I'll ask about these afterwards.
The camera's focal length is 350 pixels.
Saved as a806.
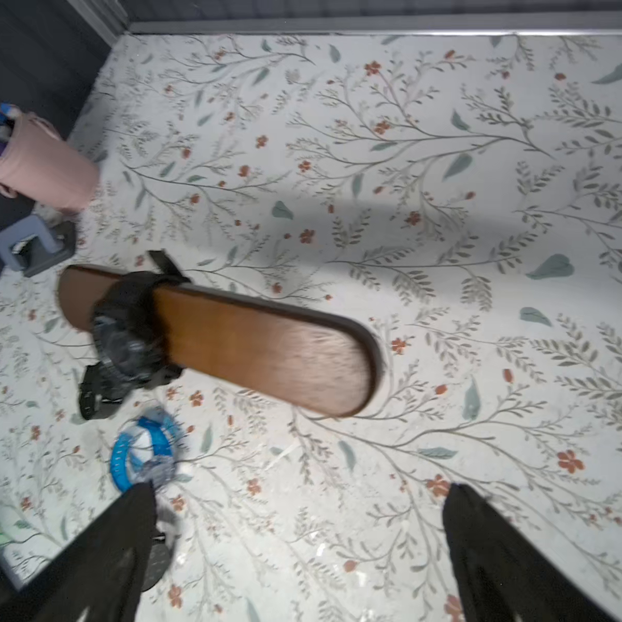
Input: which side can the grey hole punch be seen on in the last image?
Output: left
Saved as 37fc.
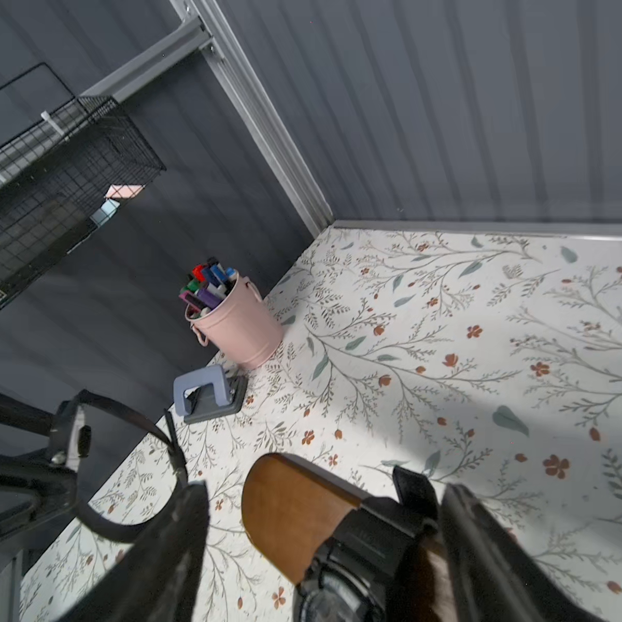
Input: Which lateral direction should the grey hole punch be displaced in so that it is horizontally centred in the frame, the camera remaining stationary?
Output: right
